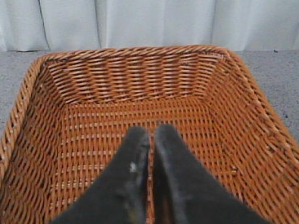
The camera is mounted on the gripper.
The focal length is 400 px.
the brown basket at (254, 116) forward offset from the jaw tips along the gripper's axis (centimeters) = 23.7
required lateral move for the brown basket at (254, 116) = right
